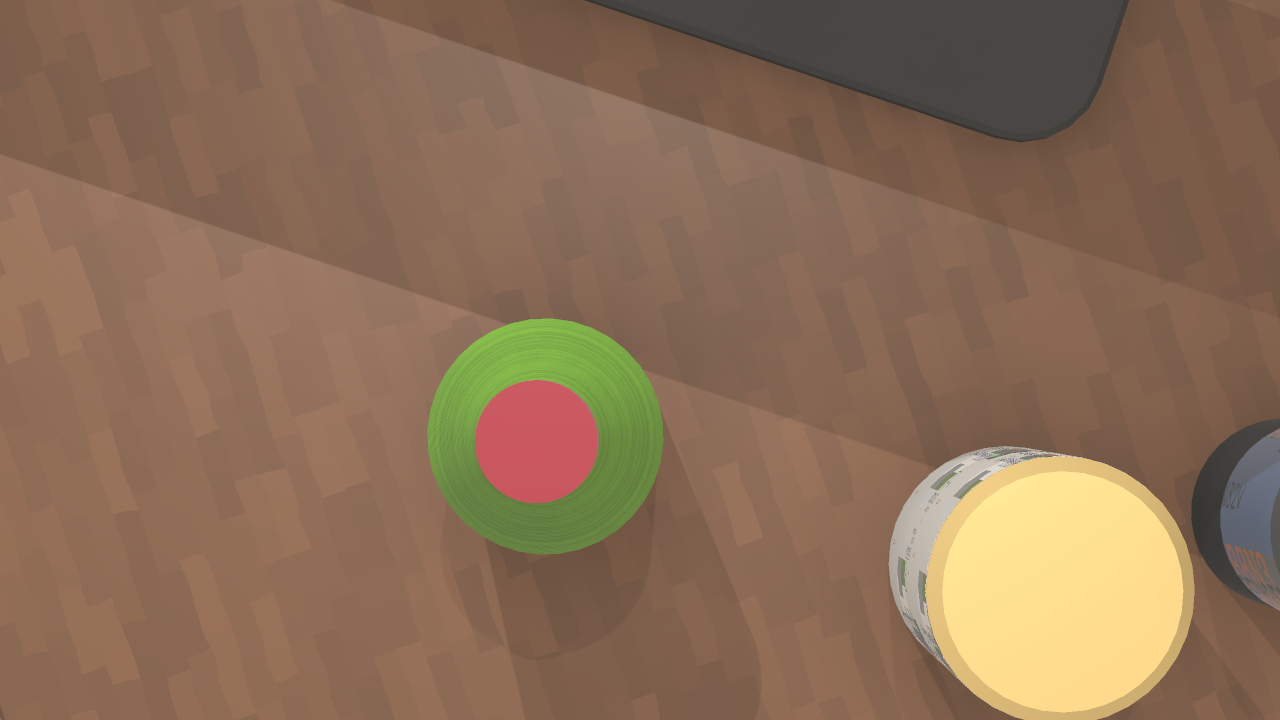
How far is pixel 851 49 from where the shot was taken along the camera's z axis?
30.47 inches

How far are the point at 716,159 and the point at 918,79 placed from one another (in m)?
0.07

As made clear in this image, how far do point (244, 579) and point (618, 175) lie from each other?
6.91 inches

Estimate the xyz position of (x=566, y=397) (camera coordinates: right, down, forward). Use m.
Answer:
(-0.018, 0.009, 0.597)

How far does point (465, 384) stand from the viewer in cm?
64.0

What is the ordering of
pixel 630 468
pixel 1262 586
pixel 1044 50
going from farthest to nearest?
pixel 1044 50 → pixel 1262 586 → pixel 630 468

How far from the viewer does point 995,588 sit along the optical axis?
0.67 m

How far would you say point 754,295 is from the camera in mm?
783

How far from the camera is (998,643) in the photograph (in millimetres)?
672

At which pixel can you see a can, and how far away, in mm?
(1043, 581), 672 mm

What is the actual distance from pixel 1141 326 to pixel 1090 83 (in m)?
0.08

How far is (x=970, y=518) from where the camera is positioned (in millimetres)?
673

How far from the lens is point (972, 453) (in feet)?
2.52

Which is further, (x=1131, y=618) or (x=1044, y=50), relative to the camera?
(x=1044, y=50)

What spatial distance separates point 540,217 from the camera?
0.78m

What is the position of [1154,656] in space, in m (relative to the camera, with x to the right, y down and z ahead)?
(0.141, 0.081, 0.672)

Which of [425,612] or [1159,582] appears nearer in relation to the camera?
[1159,582]

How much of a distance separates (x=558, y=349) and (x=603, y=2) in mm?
177
